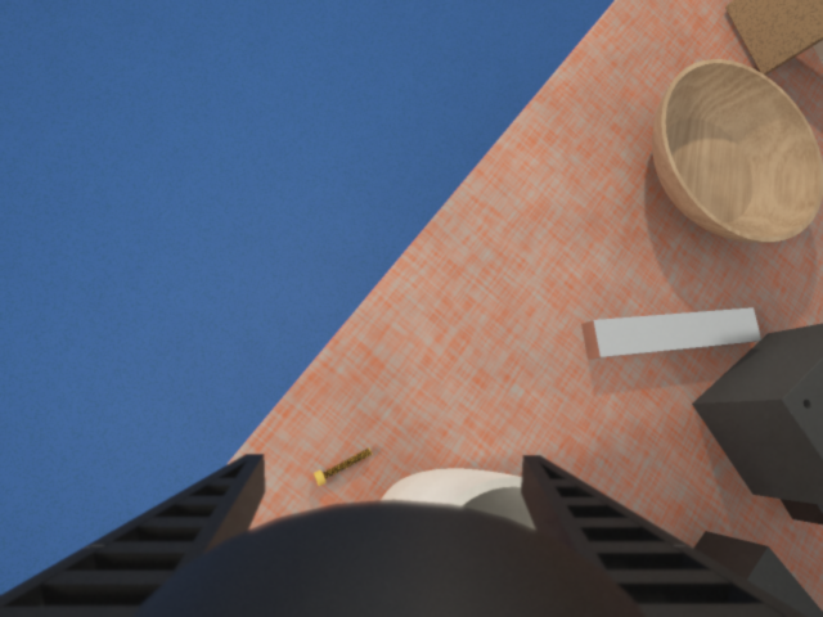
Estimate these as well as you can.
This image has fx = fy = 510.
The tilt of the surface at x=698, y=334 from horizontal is 0 degrees.
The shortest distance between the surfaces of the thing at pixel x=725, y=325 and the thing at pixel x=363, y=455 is 15.8 centimetres.
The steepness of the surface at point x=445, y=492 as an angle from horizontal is 89 degrees.
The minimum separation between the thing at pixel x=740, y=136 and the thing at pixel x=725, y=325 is 4.7 centimetres.
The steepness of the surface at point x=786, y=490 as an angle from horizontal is 90 degrees.
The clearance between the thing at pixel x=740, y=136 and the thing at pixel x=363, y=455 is 26.9 centimetres.
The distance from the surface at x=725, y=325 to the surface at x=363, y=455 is 27.0 centimetres.
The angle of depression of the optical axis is 70 degrees.
